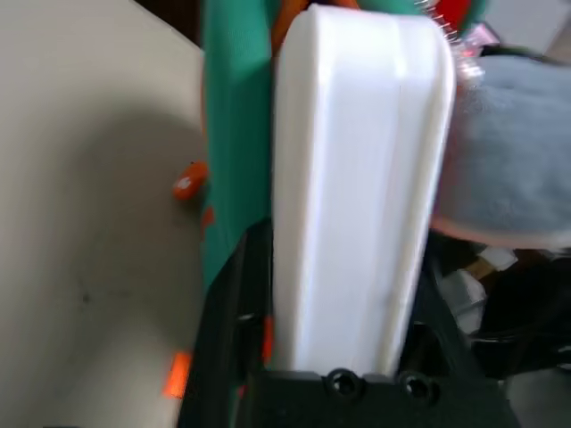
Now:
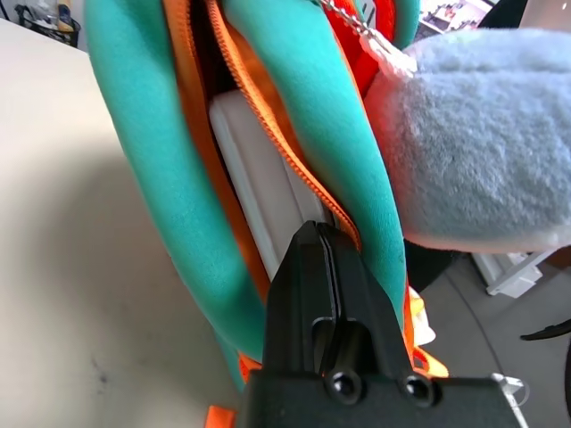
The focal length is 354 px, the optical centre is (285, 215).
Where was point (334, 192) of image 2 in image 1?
moved
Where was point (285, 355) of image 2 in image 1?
on the gripper
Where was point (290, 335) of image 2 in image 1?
on the gripper
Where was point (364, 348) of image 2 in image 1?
on the gripper
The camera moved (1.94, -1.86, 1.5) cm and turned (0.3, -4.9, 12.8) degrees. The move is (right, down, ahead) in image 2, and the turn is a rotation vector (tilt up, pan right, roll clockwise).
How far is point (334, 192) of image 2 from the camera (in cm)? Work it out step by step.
In image 1: it moved, so can't triangulate
Estimated depth: about 10.4 cm
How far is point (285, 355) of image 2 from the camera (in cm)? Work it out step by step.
In image 1: it moves with the camera, so can't triangulate
Estimated depth: about 7.2 cm
